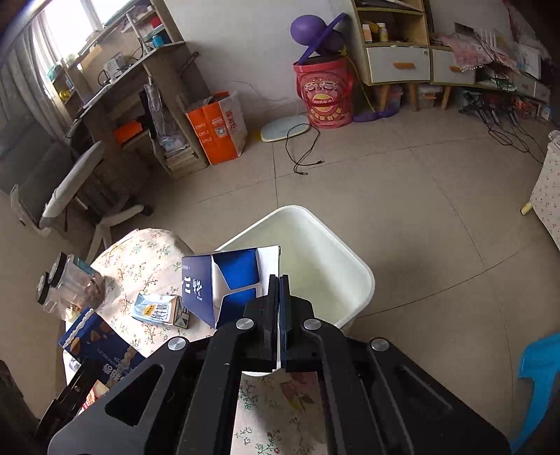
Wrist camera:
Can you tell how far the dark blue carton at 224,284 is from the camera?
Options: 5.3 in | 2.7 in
5.3 in

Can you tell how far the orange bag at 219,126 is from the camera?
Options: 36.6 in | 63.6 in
36.6 in

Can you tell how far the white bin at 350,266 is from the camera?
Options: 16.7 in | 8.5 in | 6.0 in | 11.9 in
11.9 in

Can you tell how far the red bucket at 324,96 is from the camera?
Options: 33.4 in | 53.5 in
33.4 in

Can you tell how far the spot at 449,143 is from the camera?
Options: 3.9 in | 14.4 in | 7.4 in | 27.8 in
27.8 in

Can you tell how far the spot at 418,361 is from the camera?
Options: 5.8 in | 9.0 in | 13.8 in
13.8 in

